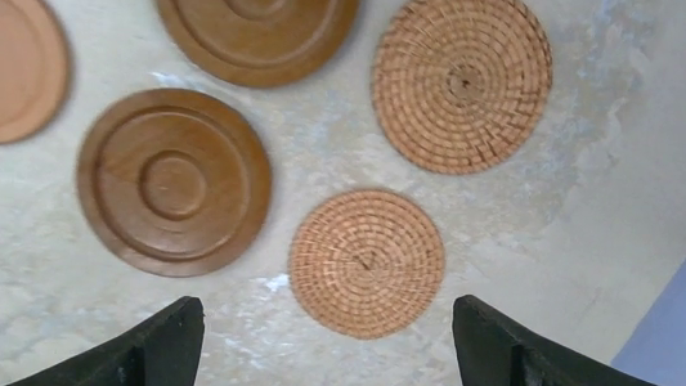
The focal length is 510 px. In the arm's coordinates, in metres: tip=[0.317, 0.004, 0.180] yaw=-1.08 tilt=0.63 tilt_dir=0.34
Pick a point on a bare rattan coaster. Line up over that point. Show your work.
Bare rattan coaster: at (461, 77)
Going straight down, the gripper lands at: (300, 203)
Gap right in the picture ≈ 0.095 m
Gap up in the picture ≈ 0.073 m
Picture right, in the arm's axes = (cos(yaw), sin(yaw)) = (cos(-1.08), sin(-1.08)) = (0.471, -0.882)
Picture up, in the arm's axes = (-sin(yaw), cos(yaw)) = (0.882, 0.471)
Move = gap right * picture right + gap up * picture up = 0.095 * (0.471, -0.882) + 0.073 * (0.882, 0.471) = (0.109, -0.049) m
New position = tip + move = (0.317, 0.004) + (0.109, -0.049) = (0.426, -0.045) m
Length of the move = sqrt(0.109^2 + (-0.049)^2) = 0.120 m
Already lined up (within 0.02 m)? 0.120 >= 0.02, so no
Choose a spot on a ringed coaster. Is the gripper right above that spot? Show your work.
Ringed coaster: at (173, 166)
Going straight down, the gripper lands at: (300, 203)
Gap right in the picture ≈ -0.073 m
Gap up in the picture ≈ 0.025 m
Picture right, in the arm's axes = (cos(yaw), sin(yaw)) = (cos(-1.08), sin(-1.08)) = (0.471, -0.882)
Picture up, in the arm's axes = (-sin(yaw), cos(yaw)) = (0.882, 0.471)
Move = gap right * picture right + gap up * picture up = -0.073 * (0.471, -0.882) + 0.025 * (0.882, 0.471) = (-0.012, 0.076) m
New position = tip + move = (0.317, 0.004) + (-0.012, 0.076) = (0.305, 0.080) m
Length of the move = sqrt((-0.012)^2 + 0.076^2) = 0.077 m
Lined up (within 0.02 m)? 0.077 >= 0.02, so no
